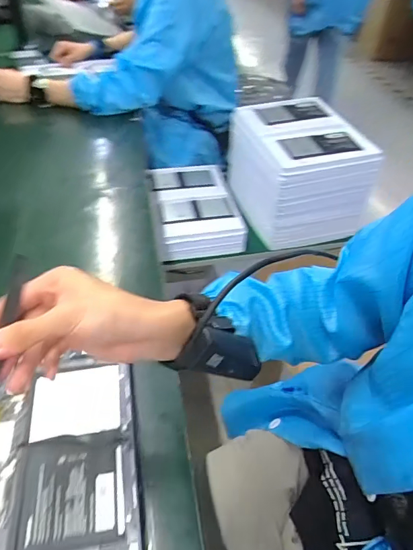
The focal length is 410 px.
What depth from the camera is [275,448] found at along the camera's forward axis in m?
0.550

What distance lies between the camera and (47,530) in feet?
1.094

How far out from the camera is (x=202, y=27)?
1.026 m

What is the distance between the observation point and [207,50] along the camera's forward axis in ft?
3.497

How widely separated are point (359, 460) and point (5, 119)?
1.140 m

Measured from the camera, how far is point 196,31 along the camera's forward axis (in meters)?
1.022

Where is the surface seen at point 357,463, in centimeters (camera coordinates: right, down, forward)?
(14.2, 17.7, 38.1)

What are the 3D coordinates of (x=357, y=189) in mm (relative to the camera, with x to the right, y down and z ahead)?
(352, -199, 945)

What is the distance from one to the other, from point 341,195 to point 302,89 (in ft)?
6.672

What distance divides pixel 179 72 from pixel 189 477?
0.972 m

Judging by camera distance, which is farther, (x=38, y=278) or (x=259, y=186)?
(x=259, y=186)

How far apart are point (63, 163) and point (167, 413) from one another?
622 millimetres

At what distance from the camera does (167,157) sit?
117.8cm

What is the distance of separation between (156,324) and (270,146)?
0.742m

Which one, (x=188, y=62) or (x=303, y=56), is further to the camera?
(x=303, y=56)

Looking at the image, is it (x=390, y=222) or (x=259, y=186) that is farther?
(x=259, y=186)

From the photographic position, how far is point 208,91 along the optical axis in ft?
3.776

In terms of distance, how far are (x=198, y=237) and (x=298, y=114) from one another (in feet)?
1.402

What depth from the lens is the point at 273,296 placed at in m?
0.388

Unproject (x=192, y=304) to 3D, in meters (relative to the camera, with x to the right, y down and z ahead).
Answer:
(-0.012, 0.025, 0.344)

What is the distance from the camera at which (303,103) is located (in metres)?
1.070

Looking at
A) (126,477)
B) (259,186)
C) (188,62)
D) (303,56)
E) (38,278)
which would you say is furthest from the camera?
(303,56)

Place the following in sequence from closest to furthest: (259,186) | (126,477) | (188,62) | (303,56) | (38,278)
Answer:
(38,278) < (126,477) < (259,186) < (188,62) < (303,56)
